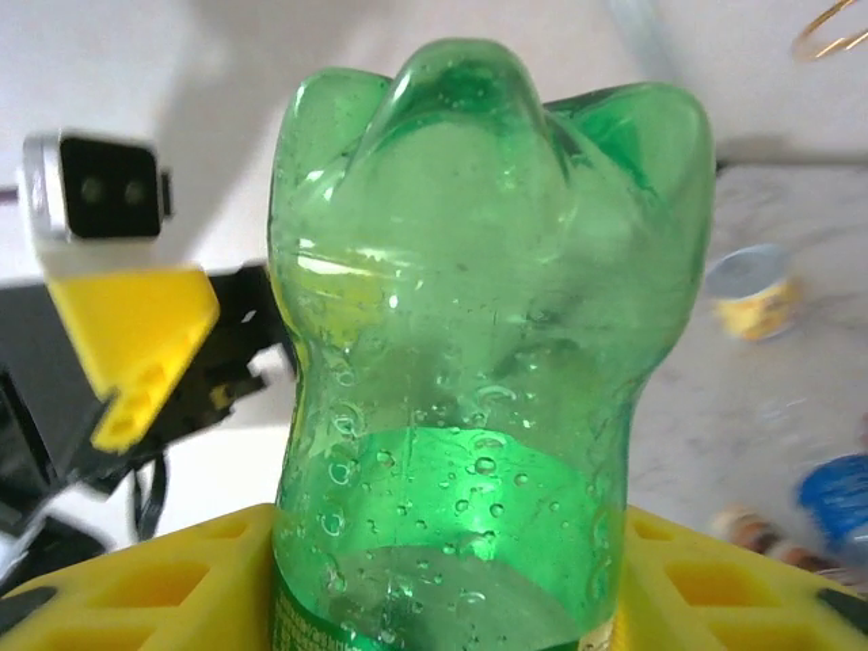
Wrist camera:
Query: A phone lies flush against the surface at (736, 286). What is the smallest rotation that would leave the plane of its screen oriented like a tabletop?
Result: 0 deg
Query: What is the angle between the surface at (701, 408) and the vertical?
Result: 90 deg
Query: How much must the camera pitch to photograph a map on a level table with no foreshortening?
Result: 64 deg
